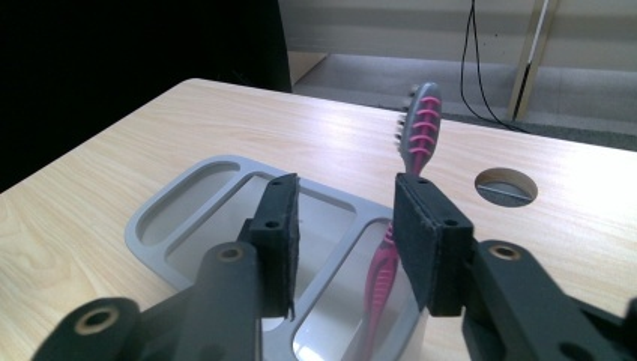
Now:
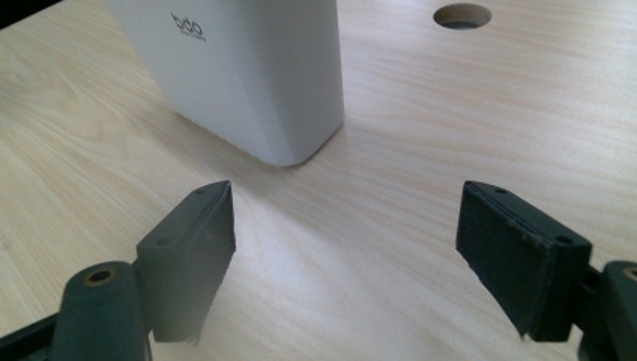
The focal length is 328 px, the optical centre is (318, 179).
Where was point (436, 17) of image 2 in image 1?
[476, 182]
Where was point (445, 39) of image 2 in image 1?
[496, 219]
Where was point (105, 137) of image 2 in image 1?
out of view
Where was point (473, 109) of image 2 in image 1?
hidden
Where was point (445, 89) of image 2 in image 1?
hidden
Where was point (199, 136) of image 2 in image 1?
out of view
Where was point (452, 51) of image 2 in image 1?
[509, 238]
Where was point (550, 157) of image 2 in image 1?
out of view
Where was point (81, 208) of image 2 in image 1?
out of view
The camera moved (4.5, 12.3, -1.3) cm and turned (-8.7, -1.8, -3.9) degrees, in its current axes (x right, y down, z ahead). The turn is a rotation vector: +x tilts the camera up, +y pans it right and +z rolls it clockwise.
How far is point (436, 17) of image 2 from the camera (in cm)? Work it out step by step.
Match in image 1: (476, 182)
Lens distortion: small
With the camera's turn undone = (476, 182) rotated by (8.7, 1.8, 3.9) degrees = (491, 143)
Disparity in y = 143 - 17 = 126 px
Pixels from centre = 143 - 179 = -36 px
Depth = (focal length · move down - pixels from centre · move ahead) / disparity = (328 · 12.3 - (-36) · (-1.3)) / 126 = (4034.4 - 46.8) / 126 = 3987.6 / 126 = 31.6 cm
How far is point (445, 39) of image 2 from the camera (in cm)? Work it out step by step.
Match in image 1: (496, 219)
Lens distortion: small
With the camera's turn undone = (496, 219) rotated by (8.7, 1.8, 3.9) degrees = (506, 182)
Disparity in y = 182 - 39 = 143 px
Pixels from centre = 182 - 179 = 3 px
Depth = (focal length · move down - pixels from centre · move ahead) / disparity = (328 · 12.3 - 3 · (-1.3)) / 143 = (4034.4 - (-3.9)) / 143 = 4038.3 / 143 = 28.2 cm
